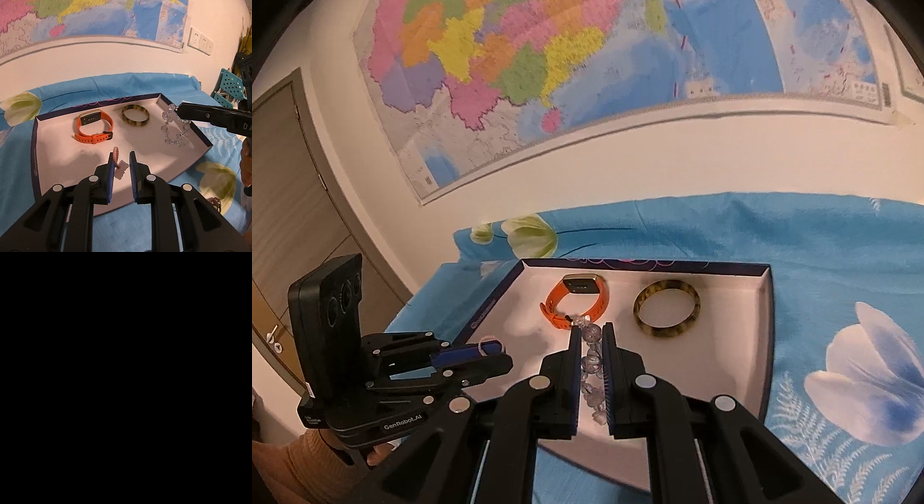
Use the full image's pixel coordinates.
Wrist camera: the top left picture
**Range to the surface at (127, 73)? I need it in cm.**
In this image, the depth of the surface at (127, 73) is roughly 32.9 centimeters.

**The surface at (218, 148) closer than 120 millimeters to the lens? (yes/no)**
No.

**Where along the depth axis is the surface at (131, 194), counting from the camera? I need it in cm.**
The surface at (131, 194) has a depth from the camera of 14.4 centimeters.

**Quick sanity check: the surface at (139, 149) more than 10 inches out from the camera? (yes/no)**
No.

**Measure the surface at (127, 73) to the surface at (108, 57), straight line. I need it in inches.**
The segment joining the surface at (127, 73) and the surface at (108, 57) has a length of 3.1 inches.

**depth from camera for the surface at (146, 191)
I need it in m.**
The surface at (146, 191) has a depth from the camera of 0.069 meters.

